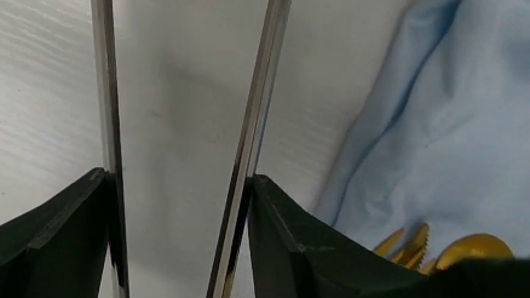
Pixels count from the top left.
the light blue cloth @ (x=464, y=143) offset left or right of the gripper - 10.7 centimetres to the right
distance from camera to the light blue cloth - 17.8 centimetres
